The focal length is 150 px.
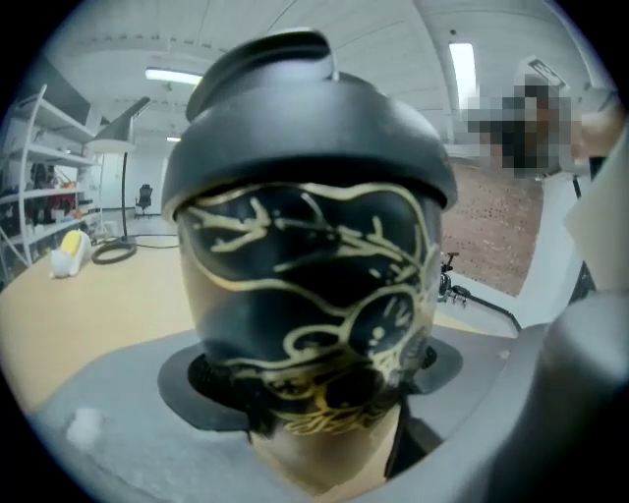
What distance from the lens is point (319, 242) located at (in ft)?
0.338

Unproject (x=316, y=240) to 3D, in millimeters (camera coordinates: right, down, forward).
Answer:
(0, -7, 103)

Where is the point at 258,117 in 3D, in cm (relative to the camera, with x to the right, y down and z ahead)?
(-5.6, -13.0, 11.1)

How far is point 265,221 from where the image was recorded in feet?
0.335

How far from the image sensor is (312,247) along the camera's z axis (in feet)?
0.338

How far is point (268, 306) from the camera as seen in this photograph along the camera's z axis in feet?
0.331

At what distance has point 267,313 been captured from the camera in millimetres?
101

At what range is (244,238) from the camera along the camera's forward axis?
102 millimetres

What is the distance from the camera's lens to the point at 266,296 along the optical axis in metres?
0.101

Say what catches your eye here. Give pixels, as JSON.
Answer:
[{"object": "lid", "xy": [295, 107]}]

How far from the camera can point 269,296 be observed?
10.1cm
